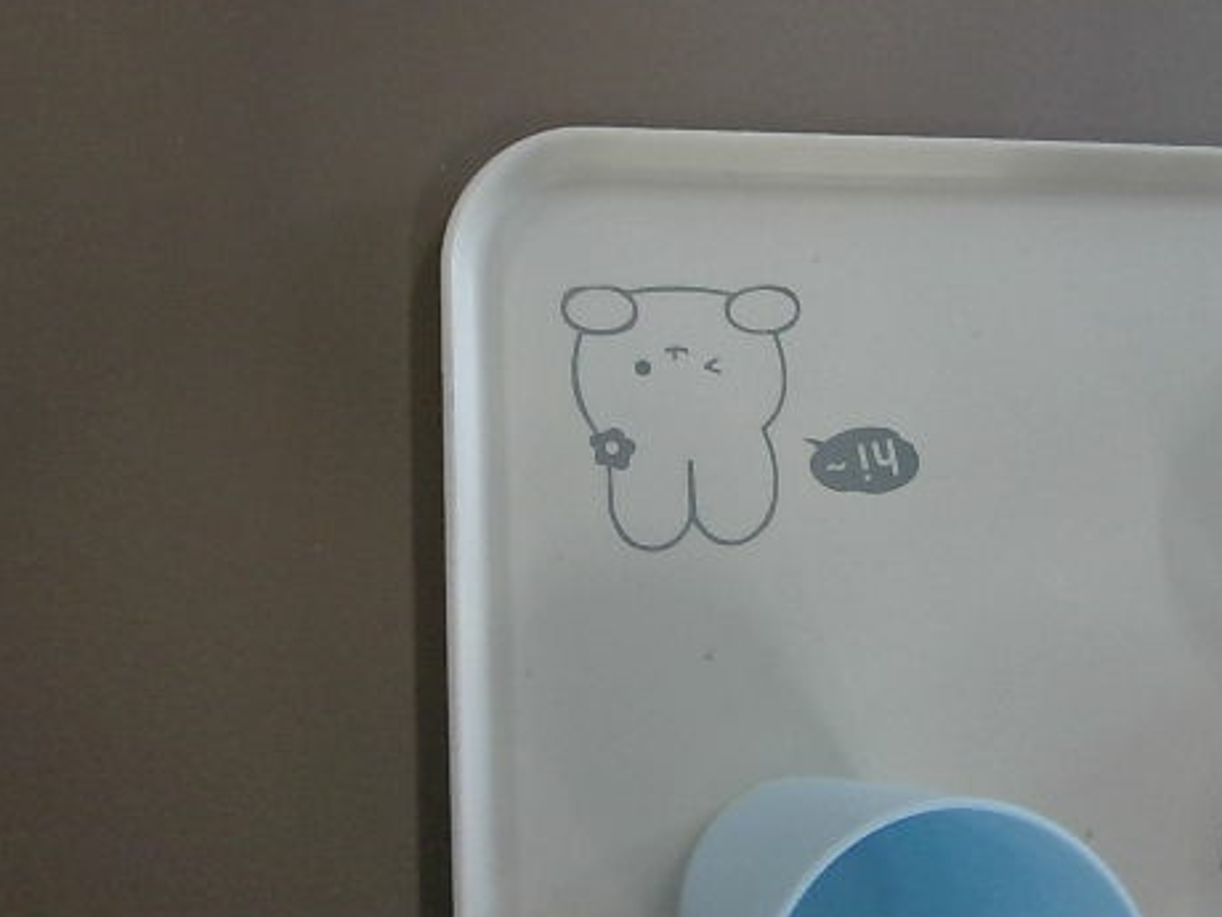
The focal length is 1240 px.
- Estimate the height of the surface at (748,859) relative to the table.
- approx. 1.8 centimetres
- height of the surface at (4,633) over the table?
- approx. 0.0 centimetres
